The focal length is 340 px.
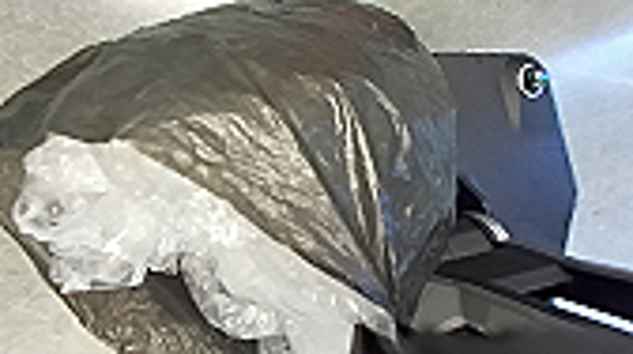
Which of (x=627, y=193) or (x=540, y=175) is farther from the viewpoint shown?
(x=627, y=193)

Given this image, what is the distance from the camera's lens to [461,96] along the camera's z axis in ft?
1.744

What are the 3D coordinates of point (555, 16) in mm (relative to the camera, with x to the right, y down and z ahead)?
(685, -460, 978)

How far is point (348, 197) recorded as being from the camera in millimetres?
132

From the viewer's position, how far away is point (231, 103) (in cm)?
14.1

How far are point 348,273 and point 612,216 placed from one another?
4.178ft

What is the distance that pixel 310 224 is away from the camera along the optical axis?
127 millimetres

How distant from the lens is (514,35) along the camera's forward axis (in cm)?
93.5

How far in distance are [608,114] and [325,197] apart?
1.279 m

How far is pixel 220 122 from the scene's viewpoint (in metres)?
0.138

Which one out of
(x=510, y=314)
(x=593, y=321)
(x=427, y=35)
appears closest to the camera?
(x=593, y=321)

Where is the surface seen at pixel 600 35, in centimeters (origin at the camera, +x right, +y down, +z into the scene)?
(85.6, -42.6, 102.7)

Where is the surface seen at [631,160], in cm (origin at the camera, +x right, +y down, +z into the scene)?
(97.5, -5.3, 105.8)

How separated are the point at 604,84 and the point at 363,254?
1.281 metres

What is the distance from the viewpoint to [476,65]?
0.550 metres

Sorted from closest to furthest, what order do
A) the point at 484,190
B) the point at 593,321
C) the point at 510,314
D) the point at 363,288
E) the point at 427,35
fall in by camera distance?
the point at 363,288, the point at 593,321, the point at 510,314, the point at 484,190, the point at 427,35

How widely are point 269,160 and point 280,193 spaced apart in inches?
0.56

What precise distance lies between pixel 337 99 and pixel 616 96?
1297mm

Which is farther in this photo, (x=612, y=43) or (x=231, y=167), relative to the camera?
(x=612, y=43)

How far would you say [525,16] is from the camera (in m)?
0.946

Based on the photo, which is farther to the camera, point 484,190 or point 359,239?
point 484,190

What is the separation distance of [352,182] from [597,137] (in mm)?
1219

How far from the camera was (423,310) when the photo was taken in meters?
0.314
